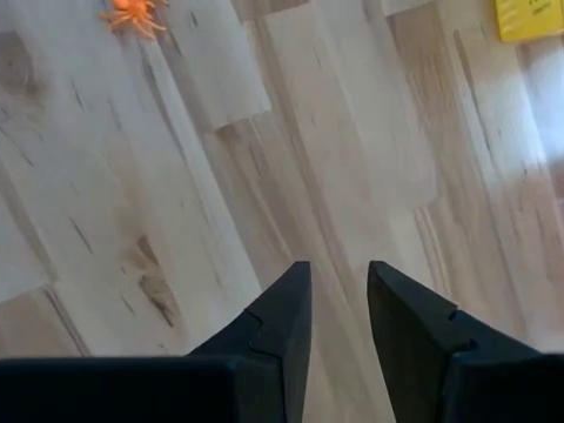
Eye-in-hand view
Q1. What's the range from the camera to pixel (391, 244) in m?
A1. About 0.235 metres

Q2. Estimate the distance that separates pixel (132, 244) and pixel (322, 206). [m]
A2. About 0.105 metres

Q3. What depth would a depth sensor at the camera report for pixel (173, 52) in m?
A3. About 0.201 metres

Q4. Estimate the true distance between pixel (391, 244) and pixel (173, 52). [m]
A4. About 0.166 metres

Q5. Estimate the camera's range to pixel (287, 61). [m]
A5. About 0.215 metres

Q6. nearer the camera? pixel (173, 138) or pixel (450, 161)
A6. Pixel (173, 138)

